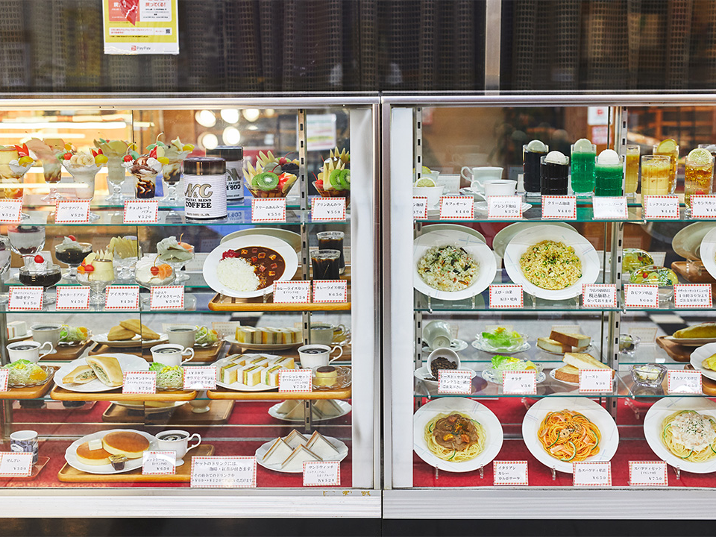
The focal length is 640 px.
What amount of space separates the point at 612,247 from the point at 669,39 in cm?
100

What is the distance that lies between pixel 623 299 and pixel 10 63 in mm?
3002

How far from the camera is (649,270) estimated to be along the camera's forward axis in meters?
2.73

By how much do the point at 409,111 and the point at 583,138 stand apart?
1.00 metres

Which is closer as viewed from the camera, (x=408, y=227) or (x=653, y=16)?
(x=408, y=227)

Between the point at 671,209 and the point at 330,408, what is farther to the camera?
the point at 330,408

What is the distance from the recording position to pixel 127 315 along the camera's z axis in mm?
3181

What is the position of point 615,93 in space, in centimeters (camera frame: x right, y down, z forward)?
(104, -71, 259)

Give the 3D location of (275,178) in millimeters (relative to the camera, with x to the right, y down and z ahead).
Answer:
(-331, -362, 2587)

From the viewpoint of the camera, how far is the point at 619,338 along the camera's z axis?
2936 mm

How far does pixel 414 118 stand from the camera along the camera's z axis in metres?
2.45

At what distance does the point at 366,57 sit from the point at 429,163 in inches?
23.7

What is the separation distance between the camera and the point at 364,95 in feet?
7.89

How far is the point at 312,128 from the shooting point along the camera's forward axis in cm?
282

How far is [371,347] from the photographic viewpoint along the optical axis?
2.49m

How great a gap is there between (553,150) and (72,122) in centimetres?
216

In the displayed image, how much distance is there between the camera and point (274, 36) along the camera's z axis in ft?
9.75

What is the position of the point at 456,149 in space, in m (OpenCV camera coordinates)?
(0.45, -0.55, 2.96)

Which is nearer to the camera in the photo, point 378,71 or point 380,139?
point 380,139

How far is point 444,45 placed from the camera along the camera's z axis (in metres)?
2.97

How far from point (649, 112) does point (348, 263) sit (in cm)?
160
